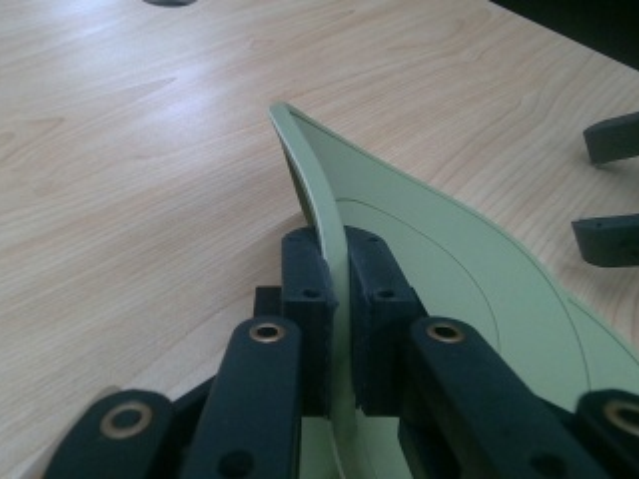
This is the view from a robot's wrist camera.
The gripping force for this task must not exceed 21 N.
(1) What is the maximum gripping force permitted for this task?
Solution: 21 N
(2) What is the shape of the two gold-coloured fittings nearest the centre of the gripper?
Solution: Round, ring-like
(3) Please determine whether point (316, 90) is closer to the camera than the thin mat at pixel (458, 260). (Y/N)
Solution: N
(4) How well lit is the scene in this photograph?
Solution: The scene is adequately lit, with a soft bright reflection on the table at the upper left.
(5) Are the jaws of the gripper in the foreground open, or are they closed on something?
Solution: Closed on something
